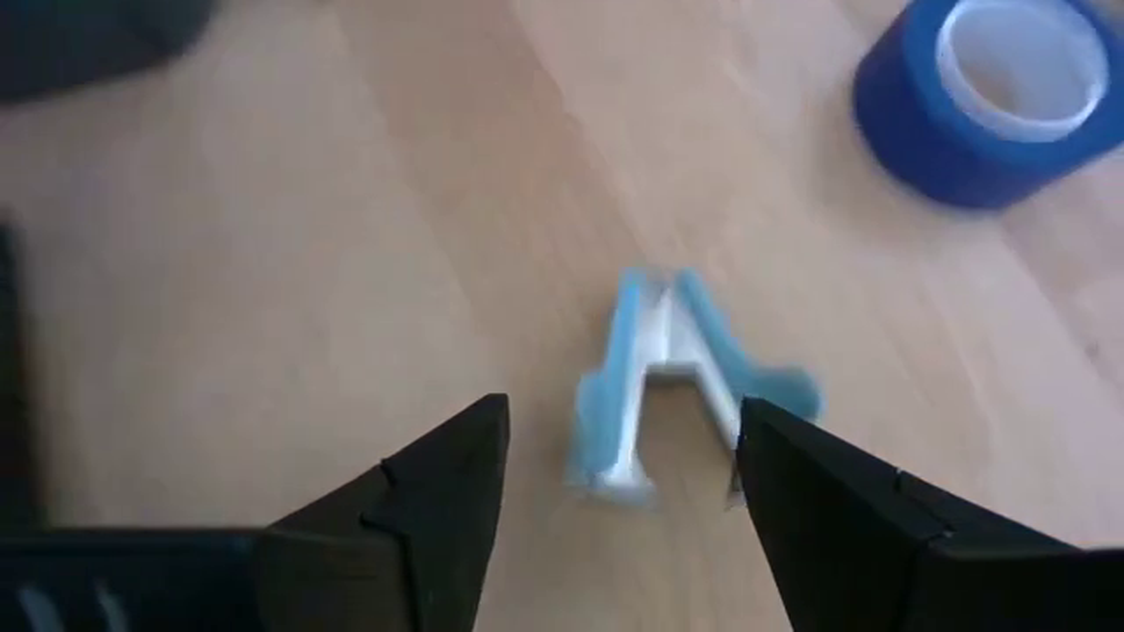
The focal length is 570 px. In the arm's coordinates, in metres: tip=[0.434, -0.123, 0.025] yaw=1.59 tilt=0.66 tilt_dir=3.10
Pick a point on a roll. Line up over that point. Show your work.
Roll: at (1028, 60)
Spot straight below the gripper: (619, 420)
Offset right in the picture ≈ 0.112 m
Offset up in the picture ≈ 0.096 m
Picture right, in the arm's axes = (cos(yaw), sin(yaw)) = (cos(1.59), sin(1.59)) = (-0.019, 1.000)
Picture up, in the arm's axes = (-sin(yaw), cos(yaw)) = (-1.000, -0.019)
Move = offset right × picture right + offset up × picture up = 0.112 × (-0.019, 1.000) + 0.096 × (-1.000, -0.019) = (-0.098, 0.110) m
Goal = tip + move = (0.434, -0.123) + (-0.098, 0.110) = (0.336, -0.013) m
Distance to move = √((-0.098)² + 0.110²) = 0.147 m
Lined up before moving (within 0.02 m)? 0.147 ≥ 0.02, so no
